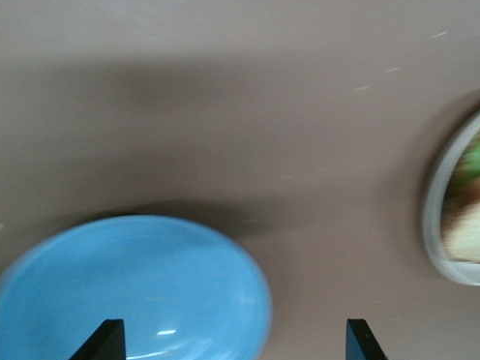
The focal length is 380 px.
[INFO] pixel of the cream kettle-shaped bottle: can't see any cream kettle-shaped bottle
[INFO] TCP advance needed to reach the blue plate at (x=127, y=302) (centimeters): 13
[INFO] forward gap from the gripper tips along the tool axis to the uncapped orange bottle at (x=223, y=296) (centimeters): not in frame
